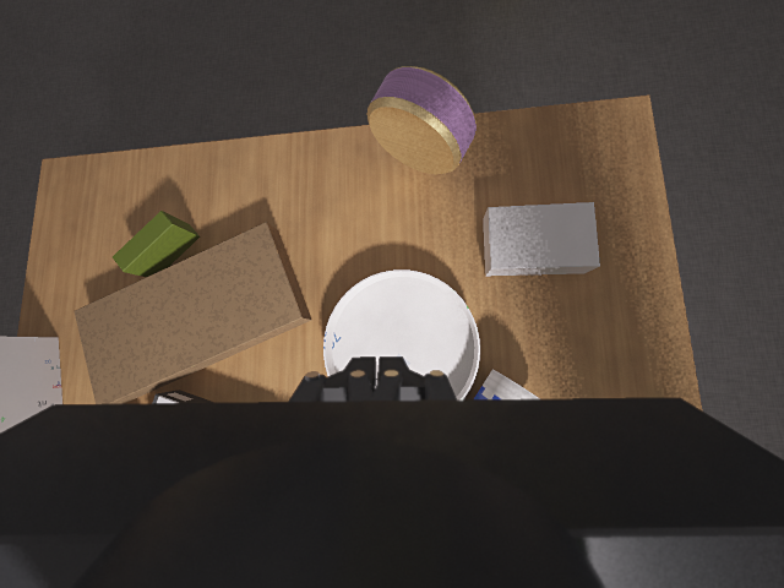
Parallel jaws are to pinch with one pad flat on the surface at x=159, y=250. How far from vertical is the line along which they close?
90 deg
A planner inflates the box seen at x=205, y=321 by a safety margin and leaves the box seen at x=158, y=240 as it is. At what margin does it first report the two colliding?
7 mm
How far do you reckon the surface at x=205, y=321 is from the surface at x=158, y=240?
84 mm
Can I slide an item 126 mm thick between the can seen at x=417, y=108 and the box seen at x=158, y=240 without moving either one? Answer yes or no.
Yes
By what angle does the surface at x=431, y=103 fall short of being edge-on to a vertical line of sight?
72 deg
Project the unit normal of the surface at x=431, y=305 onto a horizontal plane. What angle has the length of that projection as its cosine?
90 deg
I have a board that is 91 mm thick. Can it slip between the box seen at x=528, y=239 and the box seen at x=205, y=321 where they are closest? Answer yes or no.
Yes
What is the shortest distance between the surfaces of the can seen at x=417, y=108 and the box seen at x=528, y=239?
42 mm
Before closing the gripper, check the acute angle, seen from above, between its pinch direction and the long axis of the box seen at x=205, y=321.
22 deg
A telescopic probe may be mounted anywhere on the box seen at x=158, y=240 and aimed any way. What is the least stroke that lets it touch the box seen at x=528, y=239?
271 mm
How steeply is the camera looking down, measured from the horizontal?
79 deg
